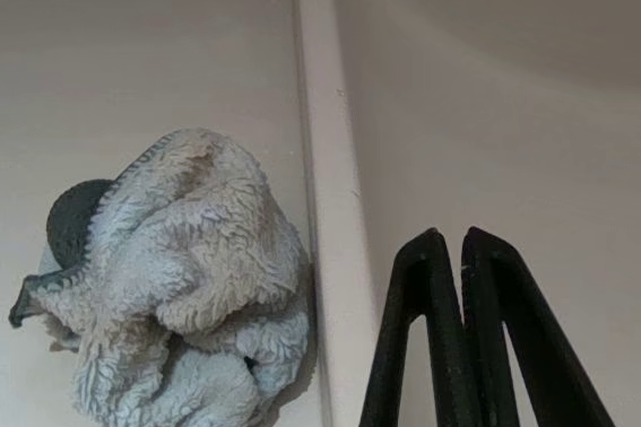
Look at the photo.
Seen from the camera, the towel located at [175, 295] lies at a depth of 21.2 centimetres.
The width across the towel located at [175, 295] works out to 8.0 centimetres.
